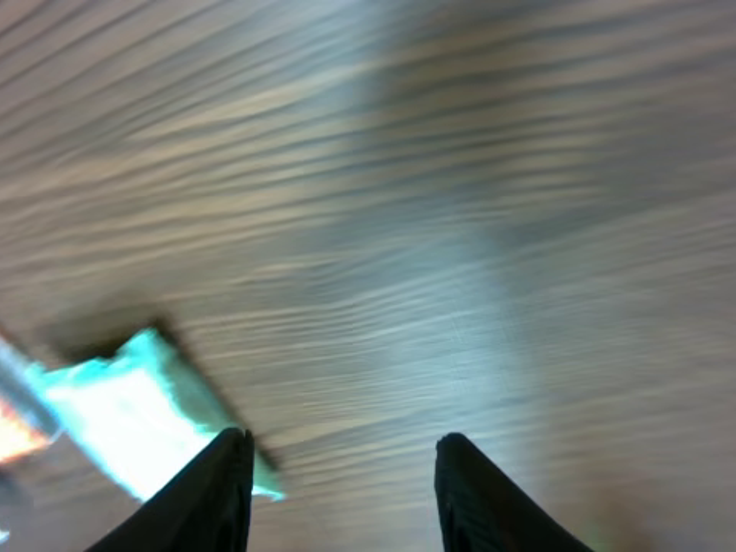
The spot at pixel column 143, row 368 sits 21.6 cm from the camera.
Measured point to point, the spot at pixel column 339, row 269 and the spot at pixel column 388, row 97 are 7.2 cm apart.
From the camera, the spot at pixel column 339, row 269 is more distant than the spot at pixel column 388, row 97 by 3.8 cm.
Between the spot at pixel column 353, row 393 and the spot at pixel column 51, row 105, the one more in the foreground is the spot at pixel column 51, row 105.
